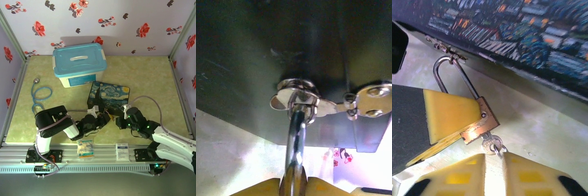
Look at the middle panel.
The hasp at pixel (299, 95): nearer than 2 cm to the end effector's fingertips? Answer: no
